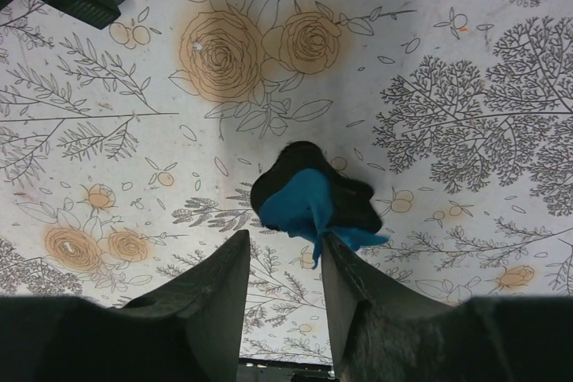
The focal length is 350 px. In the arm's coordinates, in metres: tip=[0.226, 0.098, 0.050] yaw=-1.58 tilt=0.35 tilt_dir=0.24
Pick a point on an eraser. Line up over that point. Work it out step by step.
Eraser: at (312, 199)
Where the gripper would land: (284, 233)
Gap right in the picture ≈ 0.012 m
Gap up in the picture ≈ 0.016 m
Picture right, in the arm's axes = (cos(yaw), sin(yaw)) = (cos(-1.58), sin(-1.58)) = (-0.009, -1.000)
Picture up, in the arm's axes = (-sin(yaw), cos(yaw)) = (1.000, -0.009)
Move = gap right × picture right + gap up × picture up = 0.012 × (-0.009, -1.000) + 0.016 × (1.000, -0.009) = (0.016, -0.012) m
New position = tip + move = (0.226, 0.098) + (0.016, -0.012) = (0.242, 0.086) m
Length of the move = √(0.016² + (-0.012)²) = 0.02000 m
Lined up to begin with (within 0.02 m)? 0.02000 ≥ 0.02, so no
